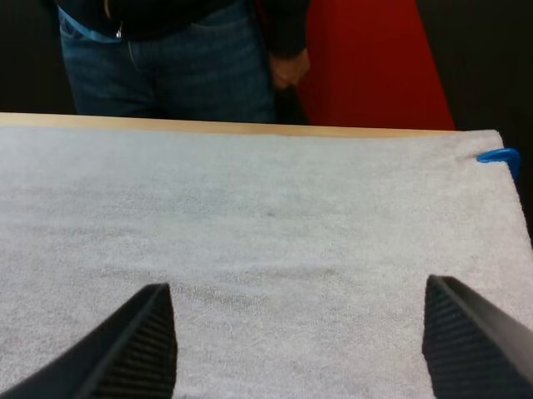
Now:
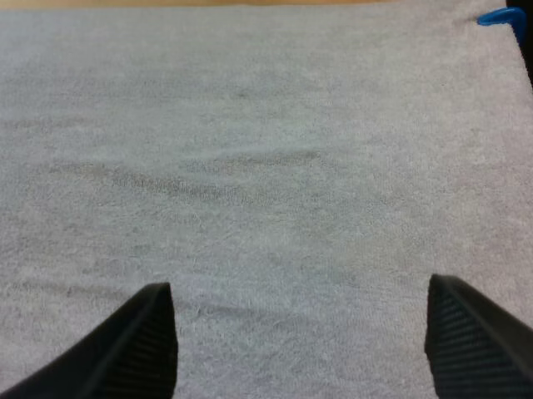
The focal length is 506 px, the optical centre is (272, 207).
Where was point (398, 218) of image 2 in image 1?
[407, 334]
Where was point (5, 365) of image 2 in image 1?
out of view
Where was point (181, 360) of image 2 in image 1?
out of view
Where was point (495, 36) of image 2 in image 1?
[492, 173]
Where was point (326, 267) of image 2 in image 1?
[343, 377]
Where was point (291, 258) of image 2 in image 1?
[312, 367]
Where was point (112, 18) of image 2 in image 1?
[160, 141]
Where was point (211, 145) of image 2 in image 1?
[242, 258]
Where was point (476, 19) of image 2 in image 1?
[476, 157]
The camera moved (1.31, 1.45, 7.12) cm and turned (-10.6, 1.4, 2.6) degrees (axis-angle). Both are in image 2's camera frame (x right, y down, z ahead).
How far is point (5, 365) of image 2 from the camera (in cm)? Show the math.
Same point in image 1: out of view, so can't triangulate
Estimated depth ≈ 35.5 cm
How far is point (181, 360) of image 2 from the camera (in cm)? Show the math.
Same point in image 1: out of view, so can't triangulate
Estimated depth ≈ 34.6 cm
